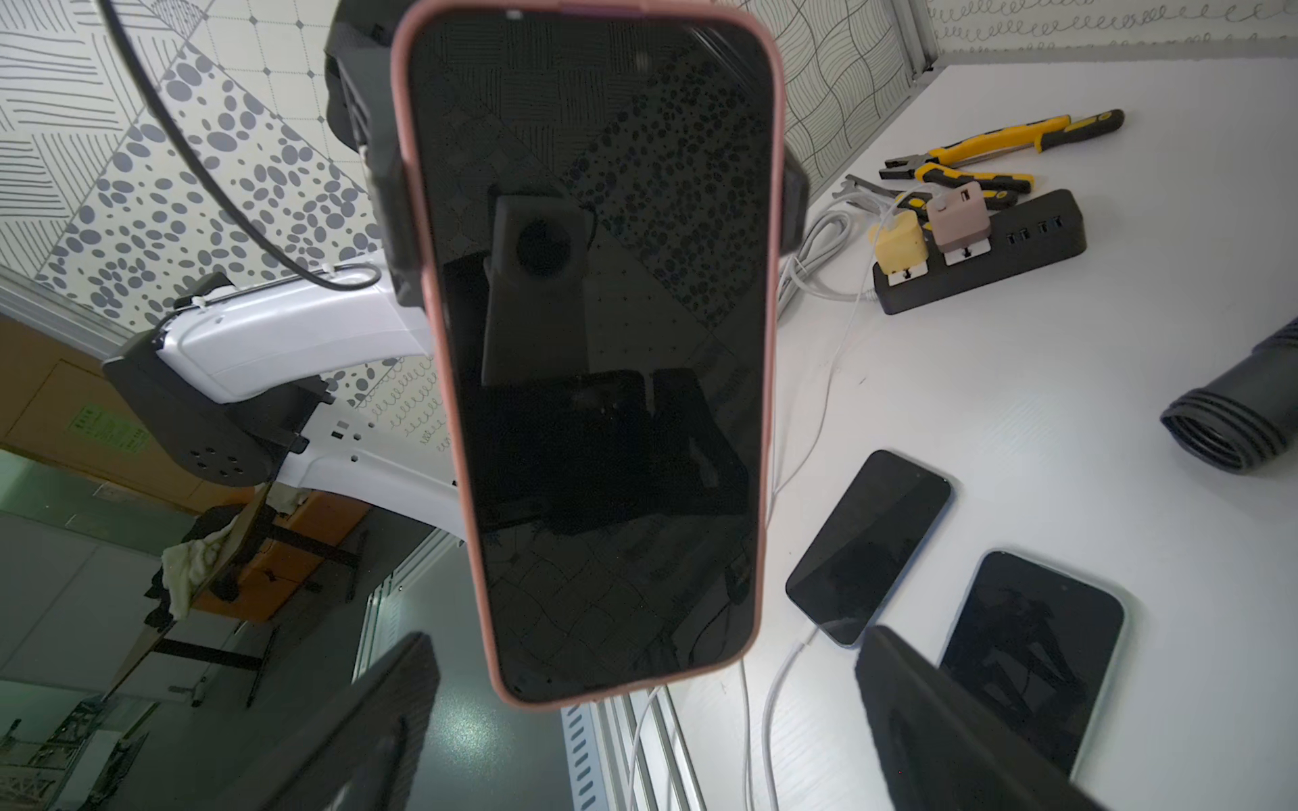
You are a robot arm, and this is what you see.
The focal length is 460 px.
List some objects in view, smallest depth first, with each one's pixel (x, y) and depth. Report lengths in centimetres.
black smartphone: [1036, 644], 27.9 cm
black smartphone: [869, 540], 37.2 cm
black power strip: [1048, 228], 38.1 cm
yellow charger plug: [901, 249], 43.7 cm
yellow pliers: [938, 165], 51.5 cm

